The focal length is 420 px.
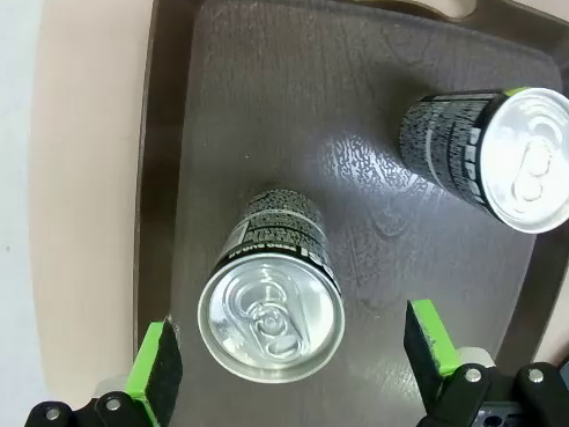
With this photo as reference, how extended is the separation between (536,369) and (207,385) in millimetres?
250

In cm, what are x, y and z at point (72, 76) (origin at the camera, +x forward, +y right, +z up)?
(23.5, -13.6, 8.7)

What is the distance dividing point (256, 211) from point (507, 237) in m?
0.180

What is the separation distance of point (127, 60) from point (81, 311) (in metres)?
0.182

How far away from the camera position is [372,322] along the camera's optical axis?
277 millimetres

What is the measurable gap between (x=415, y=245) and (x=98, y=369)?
0.831 ft

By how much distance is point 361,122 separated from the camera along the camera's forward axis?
0.794 ft

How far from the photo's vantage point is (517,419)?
0.085 meters

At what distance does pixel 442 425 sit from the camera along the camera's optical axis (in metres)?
0.078

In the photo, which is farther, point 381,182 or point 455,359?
point 381,182

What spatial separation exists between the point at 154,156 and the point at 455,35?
0.196m

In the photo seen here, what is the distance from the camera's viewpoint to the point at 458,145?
148 mm

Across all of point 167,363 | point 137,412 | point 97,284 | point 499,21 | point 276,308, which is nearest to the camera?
point 137,412

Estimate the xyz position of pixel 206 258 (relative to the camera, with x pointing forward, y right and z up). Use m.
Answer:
(0.263, -0.050, -0.029)

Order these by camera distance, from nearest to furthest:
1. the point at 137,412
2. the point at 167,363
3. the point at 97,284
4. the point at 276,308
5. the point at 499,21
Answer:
the point at 137,412
the point at 167,363
the point at 276,308
the point at 499,21
the point at 97,284

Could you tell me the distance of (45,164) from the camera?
0.820ft

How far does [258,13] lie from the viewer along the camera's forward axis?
0.739 feet

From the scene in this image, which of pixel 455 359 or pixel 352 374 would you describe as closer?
pixel 455 359

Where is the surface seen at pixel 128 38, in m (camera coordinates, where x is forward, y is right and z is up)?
(0.230, -0.095, 0.107)

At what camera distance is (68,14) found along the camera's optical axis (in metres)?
0.224

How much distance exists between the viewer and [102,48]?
231 millimetres

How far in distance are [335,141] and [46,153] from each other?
0.623 feet
